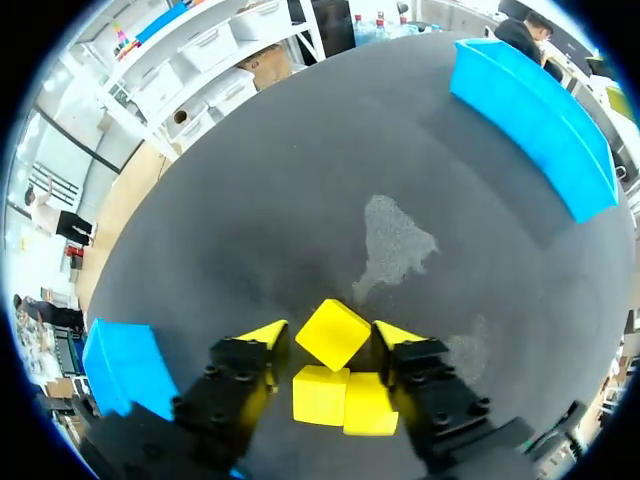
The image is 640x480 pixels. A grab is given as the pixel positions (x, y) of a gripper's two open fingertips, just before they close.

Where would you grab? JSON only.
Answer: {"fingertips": [[306, 302], [374, 354]]}

